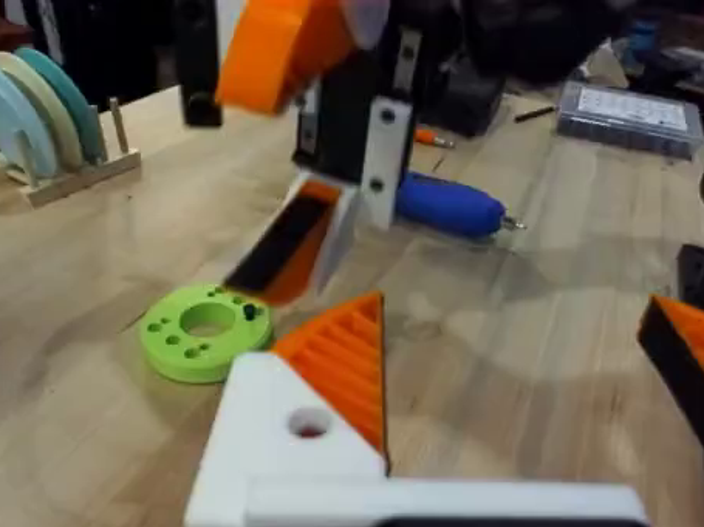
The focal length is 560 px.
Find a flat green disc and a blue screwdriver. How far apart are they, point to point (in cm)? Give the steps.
Flat green disc: pixel (205, 329), depth ≈ 40.8 cm
Blue screwdriver: pixel (443, 204), depth ≈ 53.2 cm
Offset across the image ≈ 21.5 cm
Depth offset = 53.2 − 40.8 = 12.4 cm
Total distance = √(offset across the image² + depth offset²) = √(21.5² + 12.4²) = 24.8 cm
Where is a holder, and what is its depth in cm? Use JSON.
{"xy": [82, 176], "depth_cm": 55.3}
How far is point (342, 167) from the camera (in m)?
0.289
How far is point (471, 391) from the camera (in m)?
0.388
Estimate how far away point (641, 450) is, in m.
0.361
